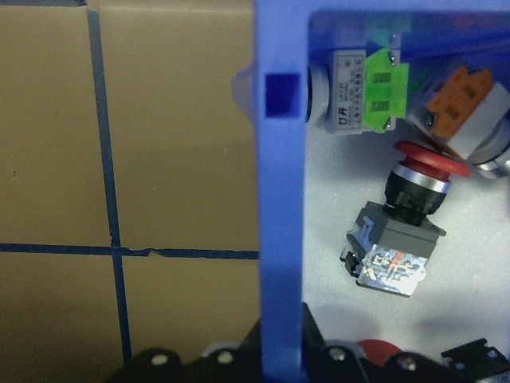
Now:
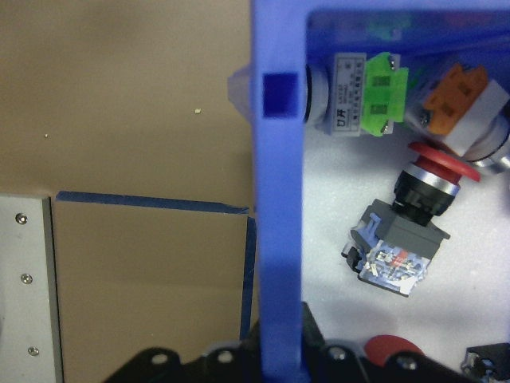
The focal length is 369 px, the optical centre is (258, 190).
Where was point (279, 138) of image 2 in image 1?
moved
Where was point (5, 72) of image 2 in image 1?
out of view
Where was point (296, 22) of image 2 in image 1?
moved
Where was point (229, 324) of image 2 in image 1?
[85, 136]
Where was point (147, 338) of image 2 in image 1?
[4, 156]
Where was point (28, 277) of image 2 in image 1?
out of view
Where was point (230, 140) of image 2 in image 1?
out of view
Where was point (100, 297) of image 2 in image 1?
out of view
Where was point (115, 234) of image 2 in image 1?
out of view
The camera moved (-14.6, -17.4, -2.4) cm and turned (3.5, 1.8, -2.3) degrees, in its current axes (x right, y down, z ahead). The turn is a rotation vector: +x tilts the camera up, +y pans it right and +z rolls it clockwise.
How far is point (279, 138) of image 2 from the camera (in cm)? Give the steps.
Match in image 1: it moved, so can't triangulate
Estimated depth: about 8.7 cm
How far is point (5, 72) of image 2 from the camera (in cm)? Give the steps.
Match in image 1: out of view, so can't triangulate
Estimated depth: about 31.9 cm
